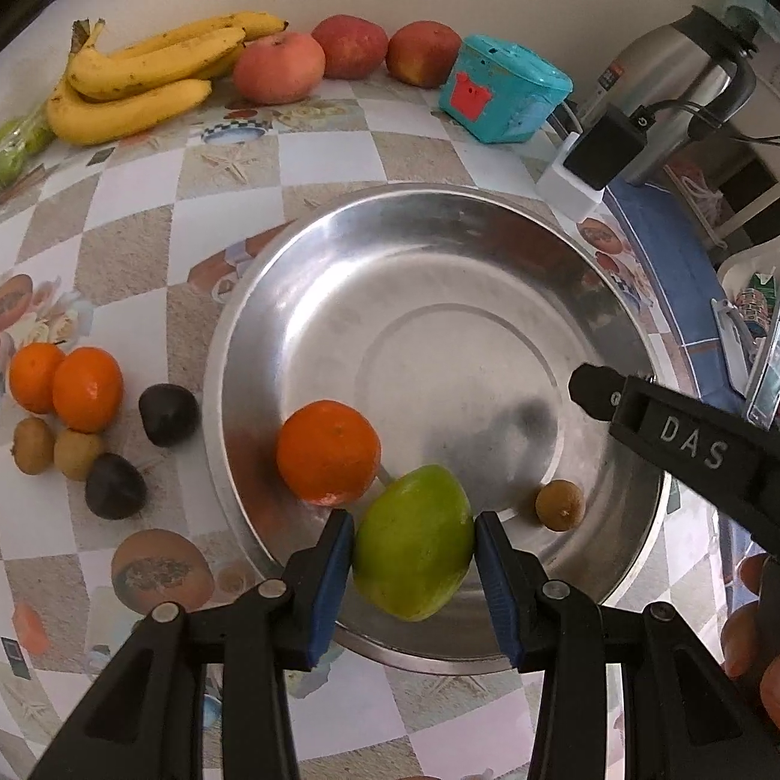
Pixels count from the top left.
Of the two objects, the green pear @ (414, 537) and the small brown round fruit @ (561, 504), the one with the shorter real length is the small brown round fruit.
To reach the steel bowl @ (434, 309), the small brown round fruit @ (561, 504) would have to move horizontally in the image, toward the left.
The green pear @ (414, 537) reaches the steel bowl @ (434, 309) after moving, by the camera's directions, 11 mm to the right, 91 mm up and 80 mm forward.
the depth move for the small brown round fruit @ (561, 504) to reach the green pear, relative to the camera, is closer
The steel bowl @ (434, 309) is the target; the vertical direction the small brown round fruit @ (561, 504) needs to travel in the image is up.
